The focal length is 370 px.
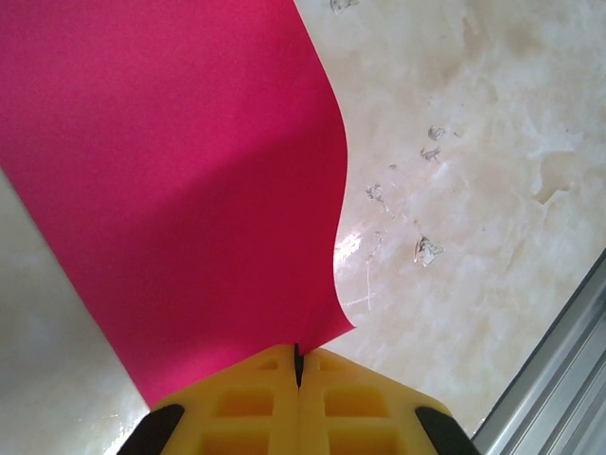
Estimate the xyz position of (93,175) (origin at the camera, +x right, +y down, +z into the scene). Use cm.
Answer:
(-6.3, -1.7, 11.5)

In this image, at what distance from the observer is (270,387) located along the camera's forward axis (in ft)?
0.232

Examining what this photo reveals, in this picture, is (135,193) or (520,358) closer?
(135,193)

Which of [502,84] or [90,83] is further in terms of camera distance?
[502,84]

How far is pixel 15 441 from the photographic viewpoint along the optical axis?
0.358 feet

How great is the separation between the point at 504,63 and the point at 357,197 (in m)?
0.120

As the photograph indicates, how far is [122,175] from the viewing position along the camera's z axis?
0.118 metres

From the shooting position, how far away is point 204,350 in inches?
5.16

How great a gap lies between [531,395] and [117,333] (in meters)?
0.234

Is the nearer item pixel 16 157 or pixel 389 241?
pixel 16 157

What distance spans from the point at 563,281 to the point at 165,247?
0.781 feet

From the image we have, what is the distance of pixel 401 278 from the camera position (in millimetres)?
172

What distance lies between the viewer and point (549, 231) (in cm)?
22.2

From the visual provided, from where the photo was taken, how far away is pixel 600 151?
0.243 meters

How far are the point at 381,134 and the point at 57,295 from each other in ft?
0.446

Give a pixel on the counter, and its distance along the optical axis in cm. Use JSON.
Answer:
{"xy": [472, 189], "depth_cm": 19.0}

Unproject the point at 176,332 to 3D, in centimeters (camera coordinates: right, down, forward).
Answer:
(-4.1, 3.5, 12.7)

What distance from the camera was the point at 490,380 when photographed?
20.3 cm
